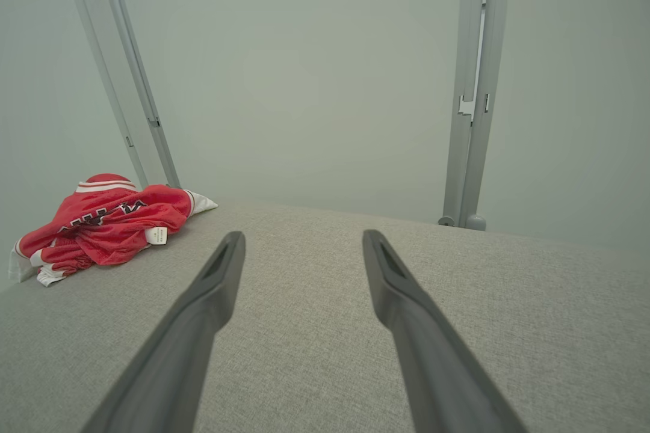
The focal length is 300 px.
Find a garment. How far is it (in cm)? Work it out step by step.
Pixel: (106, 225)
Edge pixels: (9, 267), (174, 188)
Apparent size = √((174 - 9)² + (267 - 188)²) = 183 px
True size ≈ 27.7 cm
Distance from the camera = focal length · true size / apparent size = 300 · 27.7 / 183 = 45.4 cm
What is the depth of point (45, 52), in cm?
76.6
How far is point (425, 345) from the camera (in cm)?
6.7
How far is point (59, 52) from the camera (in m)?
0.793
